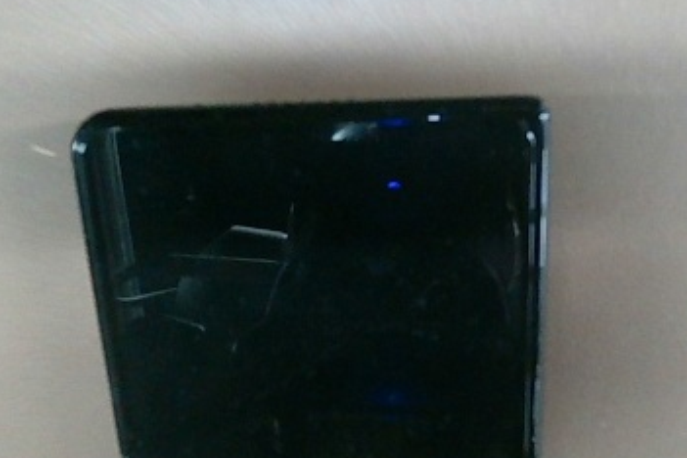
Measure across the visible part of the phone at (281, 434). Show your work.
Physical span: about 7.0 cm
Edges: (119, 436), (534, 431)
Apparent span = sqrt((534 - 119)^2 + (436 - 431)^2) = 415 px
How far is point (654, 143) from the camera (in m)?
0.136
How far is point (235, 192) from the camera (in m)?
0.113
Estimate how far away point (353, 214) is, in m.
0.113
